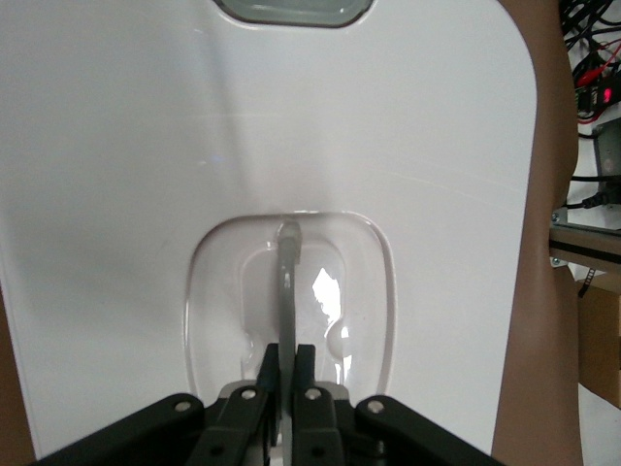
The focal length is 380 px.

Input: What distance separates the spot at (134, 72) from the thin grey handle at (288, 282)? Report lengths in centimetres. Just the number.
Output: 10.1
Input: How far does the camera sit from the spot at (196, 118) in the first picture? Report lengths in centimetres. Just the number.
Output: 15.5
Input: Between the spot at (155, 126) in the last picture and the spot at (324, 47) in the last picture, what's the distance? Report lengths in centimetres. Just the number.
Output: 7.7
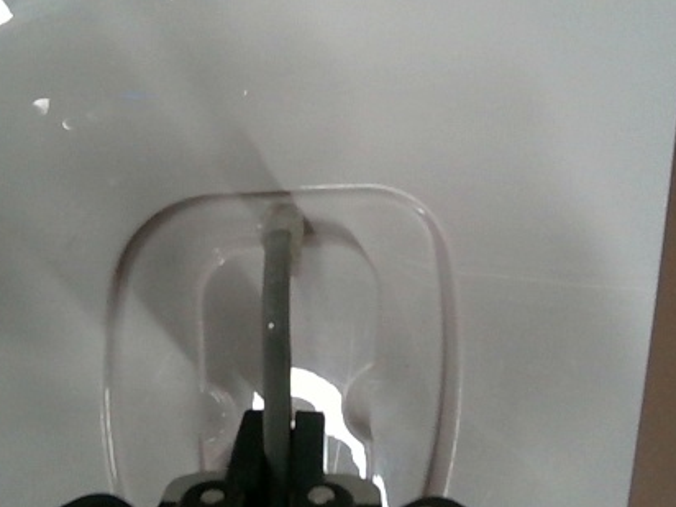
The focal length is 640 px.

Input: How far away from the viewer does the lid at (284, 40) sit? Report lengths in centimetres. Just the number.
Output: 16.1
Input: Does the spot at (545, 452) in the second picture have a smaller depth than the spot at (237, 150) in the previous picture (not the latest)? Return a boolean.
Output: false
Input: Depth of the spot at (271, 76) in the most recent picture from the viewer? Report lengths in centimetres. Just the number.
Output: 16.4
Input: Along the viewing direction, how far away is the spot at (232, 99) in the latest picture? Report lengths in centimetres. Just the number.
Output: 16.4
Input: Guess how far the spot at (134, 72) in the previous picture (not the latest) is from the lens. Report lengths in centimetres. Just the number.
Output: 14.4
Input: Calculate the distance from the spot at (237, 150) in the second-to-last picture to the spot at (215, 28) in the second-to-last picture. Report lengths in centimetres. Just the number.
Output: 4.8
